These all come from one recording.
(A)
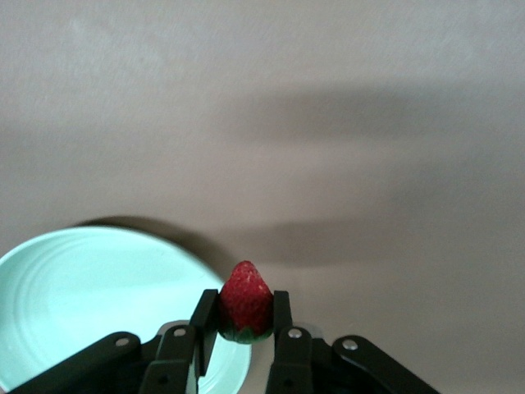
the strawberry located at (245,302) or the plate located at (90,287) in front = strawberry
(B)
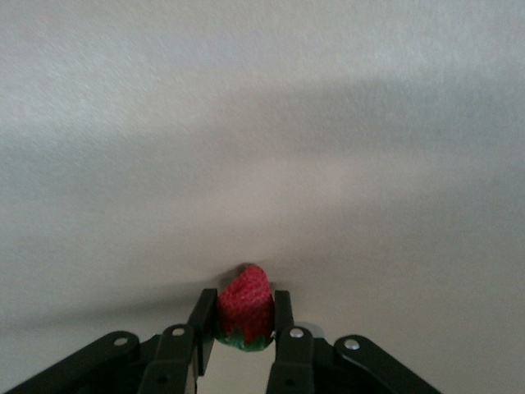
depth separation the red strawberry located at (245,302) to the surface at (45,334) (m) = 0.026
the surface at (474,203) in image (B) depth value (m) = 0.153
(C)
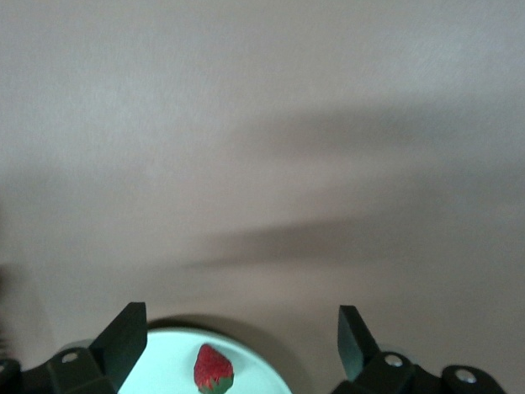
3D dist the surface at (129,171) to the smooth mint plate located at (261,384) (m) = 0.206
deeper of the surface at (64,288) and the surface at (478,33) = surface at (64,288)
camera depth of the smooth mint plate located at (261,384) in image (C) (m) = 0.274
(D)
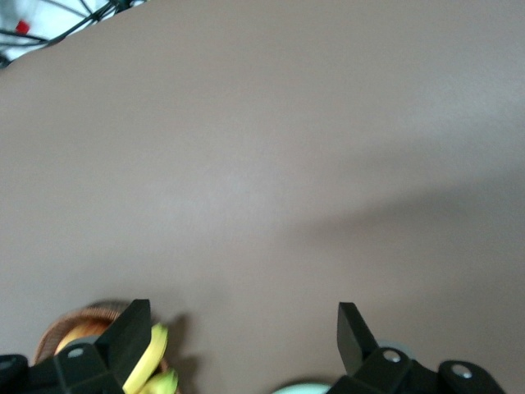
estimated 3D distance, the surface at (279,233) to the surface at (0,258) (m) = 0.428
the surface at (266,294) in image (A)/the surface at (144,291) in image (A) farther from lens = surface at (144,291) in image (A)
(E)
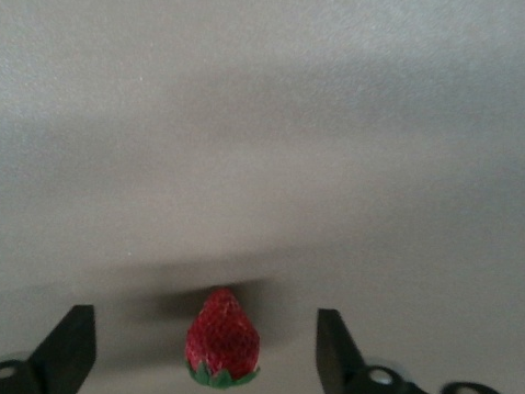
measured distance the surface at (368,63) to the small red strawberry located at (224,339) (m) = 0.121
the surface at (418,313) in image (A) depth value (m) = 0.258
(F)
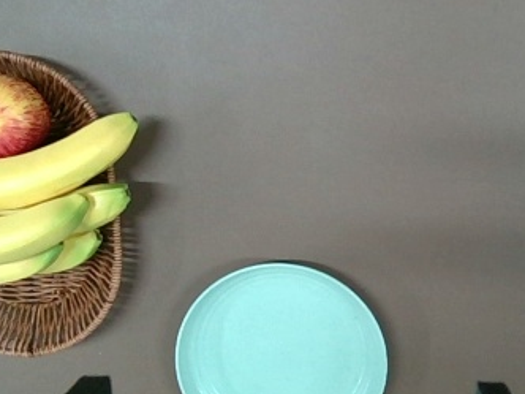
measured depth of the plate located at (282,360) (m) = 0.598
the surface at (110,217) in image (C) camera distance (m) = 0.247
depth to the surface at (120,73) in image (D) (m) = 0.430
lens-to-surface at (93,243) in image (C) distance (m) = 0.252
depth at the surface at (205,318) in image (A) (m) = 0.132
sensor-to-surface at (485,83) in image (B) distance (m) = 0.138
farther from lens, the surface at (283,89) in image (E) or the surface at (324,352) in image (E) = surface at (283,89) in image (E)
